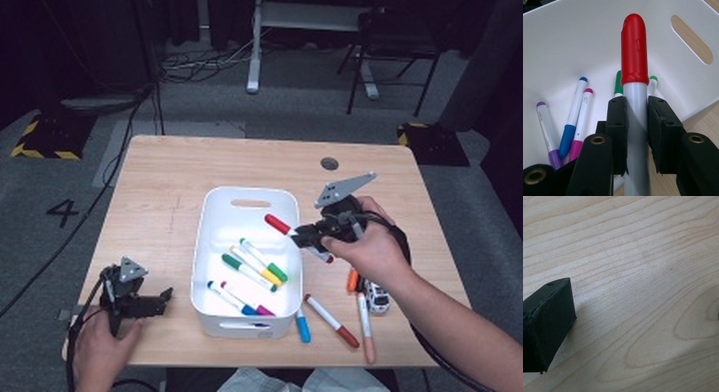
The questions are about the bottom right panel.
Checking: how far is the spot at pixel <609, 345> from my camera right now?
9.4 cm
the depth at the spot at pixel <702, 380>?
8.3 cm
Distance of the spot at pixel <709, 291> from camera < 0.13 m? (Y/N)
Y
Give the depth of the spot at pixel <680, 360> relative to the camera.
8.8 cm
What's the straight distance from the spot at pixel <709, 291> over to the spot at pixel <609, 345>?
6.6 cm
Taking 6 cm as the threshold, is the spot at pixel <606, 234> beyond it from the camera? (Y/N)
Y
